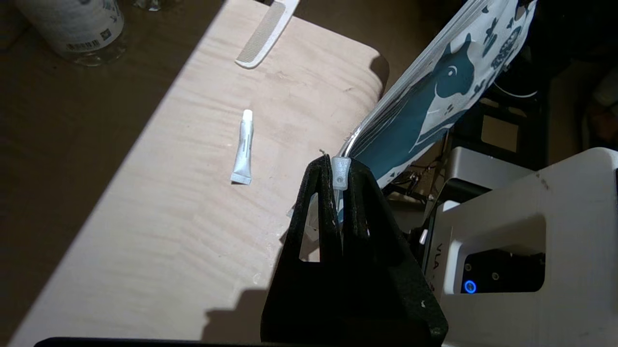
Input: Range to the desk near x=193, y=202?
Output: The depth is 0.277 m.
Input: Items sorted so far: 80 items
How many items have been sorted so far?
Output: 80 items.
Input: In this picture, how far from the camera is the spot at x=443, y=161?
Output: Somewhere near 0.468 m.
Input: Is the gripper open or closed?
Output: Closed, or nearly so.
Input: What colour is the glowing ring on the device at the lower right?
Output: The glowing ring is blue.
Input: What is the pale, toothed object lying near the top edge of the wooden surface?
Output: It is a comb.
